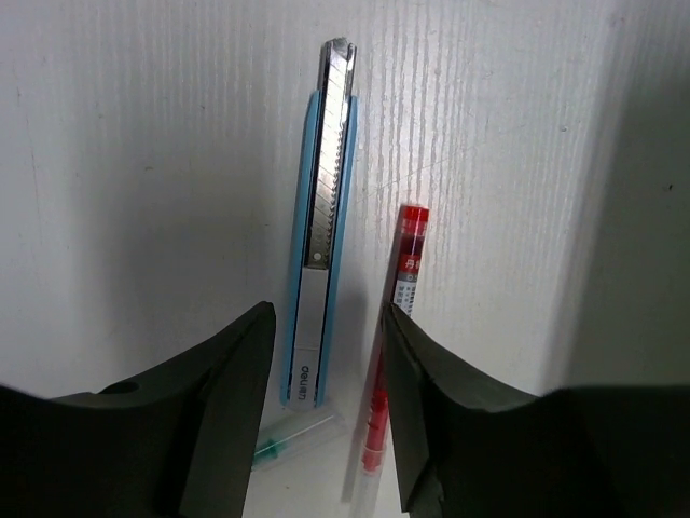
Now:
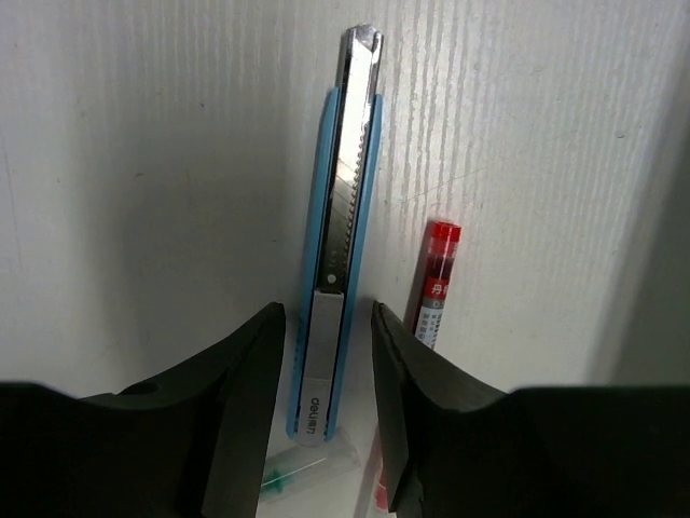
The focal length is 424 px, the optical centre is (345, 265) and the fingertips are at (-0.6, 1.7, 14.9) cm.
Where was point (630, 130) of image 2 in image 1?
[571, 124]
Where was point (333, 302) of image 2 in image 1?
[319, 277]
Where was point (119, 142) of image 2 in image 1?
[131, 141]
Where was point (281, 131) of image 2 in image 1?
[272, 128]
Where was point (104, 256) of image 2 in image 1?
[114, 242]
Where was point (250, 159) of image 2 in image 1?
[245, 153]
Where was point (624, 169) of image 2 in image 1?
[569, 158]
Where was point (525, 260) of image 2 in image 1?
[488, 239]
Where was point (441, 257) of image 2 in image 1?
[413, 235]
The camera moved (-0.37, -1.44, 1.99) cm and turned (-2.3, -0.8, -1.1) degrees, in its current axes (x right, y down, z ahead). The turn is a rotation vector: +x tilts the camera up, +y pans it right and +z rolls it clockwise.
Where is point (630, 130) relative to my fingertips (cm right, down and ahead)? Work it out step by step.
Same point in image 1: (571, 124)
Lens distortion: small
Without the rotation = (571, 124) rotated by (2.3, 0.8, 1.1) degrees = (585, 108)
Parallax in x = 585 − 630 = -45 px
Pixels from centre = 585 − 345 = 240 px
Depth = (focal length × move right − pixels from centre × move ahead) / parallax = (424 × (-0.37) − 240 × 1.99) / (-45) = (-156.88 − 477.6) / (-45) = -634.48 / (-45) = 14.1 cm
Right of the camera ≈ 9.6 cm
Down from the camera ≈ -4.6 cm
From the fingertips = (right, down, depth) − fingertips = (9.6, -4.6, 14.1) − (-0.6, 1.7, 14.9) = (10.2, -6.3, -0.8) cm
Would closing now pinch that exact spot? no
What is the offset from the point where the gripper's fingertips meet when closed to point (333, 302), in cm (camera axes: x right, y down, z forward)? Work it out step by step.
Same point in image 1: (319, 277)
Lens distortion: small
Without the rotation = (319, 277) rotated by (2.3, 0.8, 1.1) degrees = (325, 260)
Parallax in y = 260 − 302 = -42 px
Pixels from centre = 260 − 265 = -5 px
Depth = (focal length × move down − pixels from centre × move ahead) / parallax = (424 × (-1.44) − (-5) × 1.99) / (-42) = (-610.56 − (-9.95)) / (-42) = -600.61 / (-42) = 14.3 cm
Right of the camera = (x − centre x) × depth / focal length = (333 − 345) × 14.3 / 424 = -0.4 cm
Down from the camera = (y − centre y) × depth / focal length = (302 − 265) × 14.3 / 424 = 1.2 cm
From the fingertips = (right, down, depth) − fingertips = (-0.4, 1.2, 14.3) − (-0.6, 1.7, 14.9) = (0.2, -0.5, -0.6) cm
Would closing now pinch that exact spot? yes
